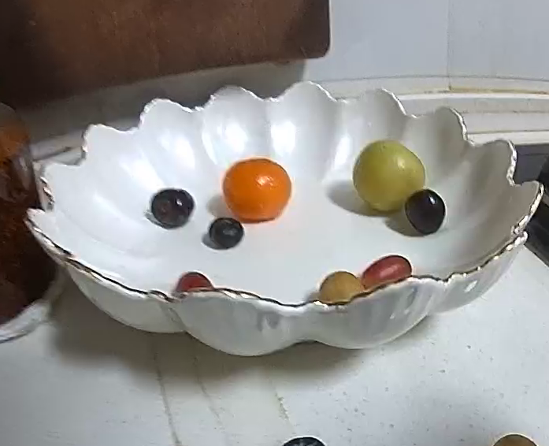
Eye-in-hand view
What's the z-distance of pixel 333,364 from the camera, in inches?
About 8.7 in from the camera.
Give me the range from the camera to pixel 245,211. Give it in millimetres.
Depth: 311 mm.
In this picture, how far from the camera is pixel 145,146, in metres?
0.347 m.
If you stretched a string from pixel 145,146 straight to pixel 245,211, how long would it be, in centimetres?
My estimate is 9.8 cm.
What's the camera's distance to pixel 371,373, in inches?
About 8.5 in.
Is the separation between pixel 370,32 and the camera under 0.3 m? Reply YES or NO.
NO
